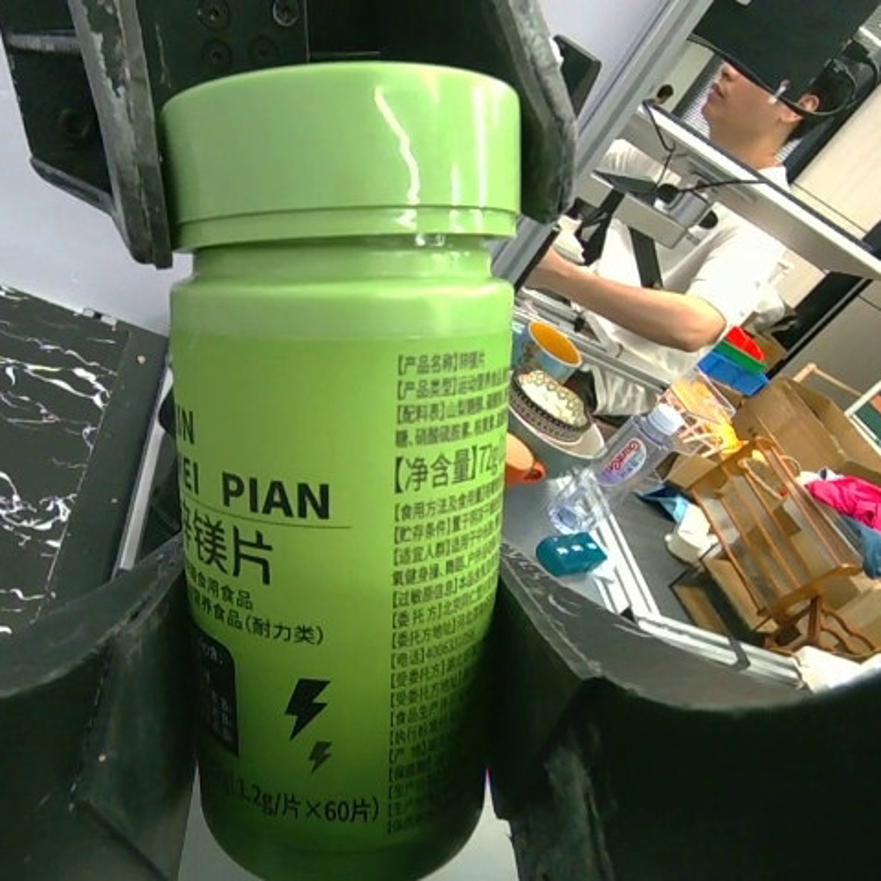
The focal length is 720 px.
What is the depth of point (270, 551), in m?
0.09
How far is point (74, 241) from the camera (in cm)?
72.8
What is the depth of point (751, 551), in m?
2.46
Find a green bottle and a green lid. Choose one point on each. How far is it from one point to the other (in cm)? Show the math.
Green bottle: at (344, 191), depth ≈ 8.0 cm
Green lid: at (360, 147), depth ≈ 7.9 cm
Difference in the image plane ≈ 0.5 cm
Depth difference = 8.0 - 7.9 = 0.1 cm
Straight-line distance = sqrt(difference in the image plane^2 + depth difference^2) = sqrt(0.5^2 + 0.1^2) = 0.5 cm
